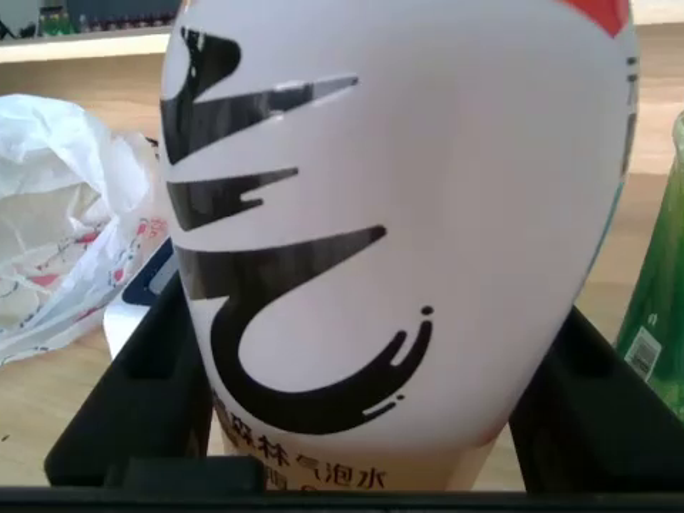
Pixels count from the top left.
Relative to the camera, pixel (x=272, y=118) sits at a depth of 5.7 centimetres.
Going straight from pixel (x=97, y=245) to pixel (x=84, y=358) covers 9.9 centimetres.
The distance from the camera to pixel (x=180, y=425) comes out to 7.3 centimetres.
From the lens, pixel (x=84, y=358) is about 32.8 centimetres away.
The estimated depth of pixel (x=448, y=482) from the camera is 8.6 centimetres.
In camera coordinates, pixel (x=141, y=97) has a depth of 66.0 centimetres.
